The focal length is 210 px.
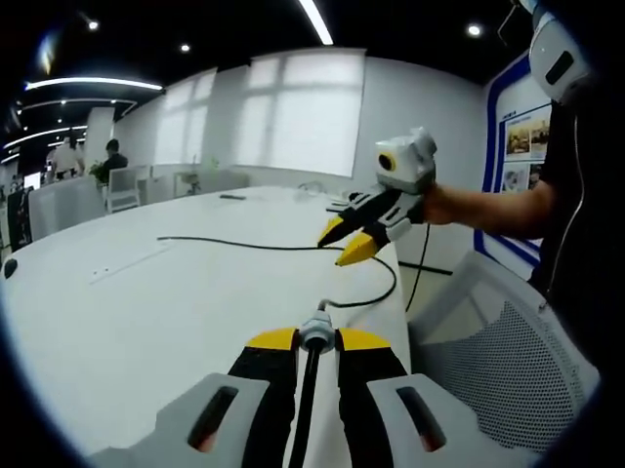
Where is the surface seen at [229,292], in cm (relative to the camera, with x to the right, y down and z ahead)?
(-15.3, 10.1, 33.6)

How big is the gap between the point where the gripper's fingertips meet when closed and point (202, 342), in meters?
0.200

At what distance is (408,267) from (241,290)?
2.549 metres

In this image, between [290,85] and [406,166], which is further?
[290,85]

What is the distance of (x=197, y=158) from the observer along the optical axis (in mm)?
2994

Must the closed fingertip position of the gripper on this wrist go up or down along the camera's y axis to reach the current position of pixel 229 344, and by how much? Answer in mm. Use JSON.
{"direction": "down", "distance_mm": 85}

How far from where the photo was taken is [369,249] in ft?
0.762

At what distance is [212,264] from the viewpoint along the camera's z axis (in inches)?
16.32

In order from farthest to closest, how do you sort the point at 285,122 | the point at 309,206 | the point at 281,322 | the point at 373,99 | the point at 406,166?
the point at 285,122 → the point at 373,99 → the point at 309,206 → the point at 281,322 → the point at 406,166

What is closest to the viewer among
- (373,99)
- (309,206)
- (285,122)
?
(309,206)

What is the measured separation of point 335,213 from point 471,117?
243.1 centimetres

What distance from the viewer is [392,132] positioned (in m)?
2.154

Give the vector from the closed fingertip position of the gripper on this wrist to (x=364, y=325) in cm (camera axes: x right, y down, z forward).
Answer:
(7.5, 8.5, 18.6)

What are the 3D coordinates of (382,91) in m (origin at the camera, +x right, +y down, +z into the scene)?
(0.836, -1.810, 2.025)

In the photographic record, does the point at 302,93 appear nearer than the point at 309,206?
No

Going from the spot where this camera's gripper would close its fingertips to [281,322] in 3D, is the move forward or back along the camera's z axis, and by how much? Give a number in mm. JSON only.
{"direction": "forward", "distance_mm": 172}

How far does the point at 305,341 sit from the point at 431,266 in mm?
2779

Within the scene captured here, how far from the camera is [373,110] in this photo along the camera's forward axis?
213.6 centimetres

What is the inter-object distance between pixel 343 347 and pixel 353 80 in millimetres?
2896

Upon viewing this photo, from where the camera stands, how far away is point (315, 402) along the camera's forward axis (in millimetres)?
166

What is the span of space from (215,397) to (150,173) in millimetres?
3848

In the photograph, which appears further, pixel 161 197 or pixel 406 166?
pixel 161 197

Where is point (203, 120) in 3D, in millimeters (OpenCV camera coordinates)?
(-1942, -1998, 2788)

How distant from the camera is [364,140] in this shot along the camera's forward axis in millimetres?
2280

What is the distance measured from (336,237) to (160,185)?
3577 millimetres

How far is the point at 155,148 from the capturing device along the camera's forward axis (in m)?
3.278

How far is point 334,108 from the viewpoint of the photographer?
88.85 inches
